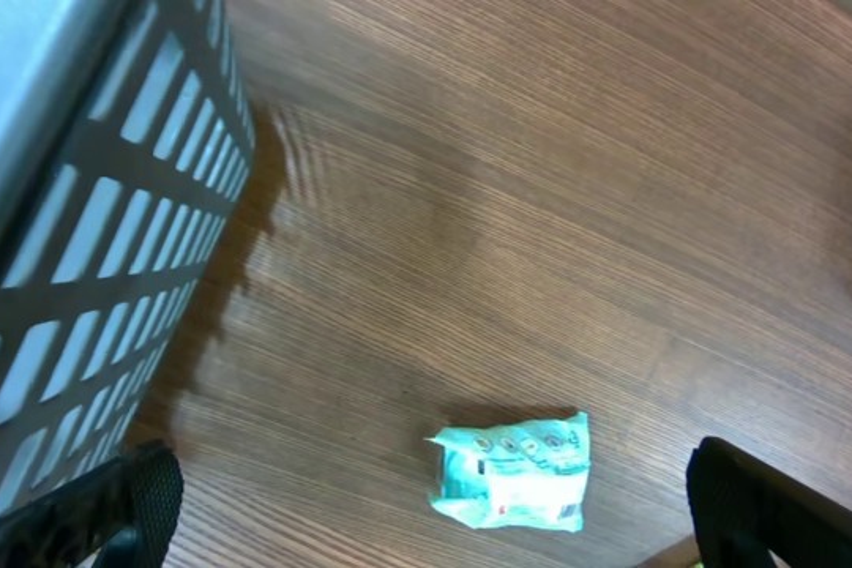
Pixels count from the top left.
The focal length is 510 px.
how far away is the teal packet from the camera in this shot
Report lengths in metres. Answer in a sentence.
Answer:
The camera is 0.313 m from the teal packet.
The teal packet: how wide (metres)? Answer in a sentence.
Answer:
I'd estimate 0.061 m.
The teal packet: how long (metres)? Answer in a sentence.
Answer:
I make the teal packet about 0.096 m.
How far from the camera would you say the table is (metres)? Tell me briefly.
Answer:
Approximately 0.361 m.
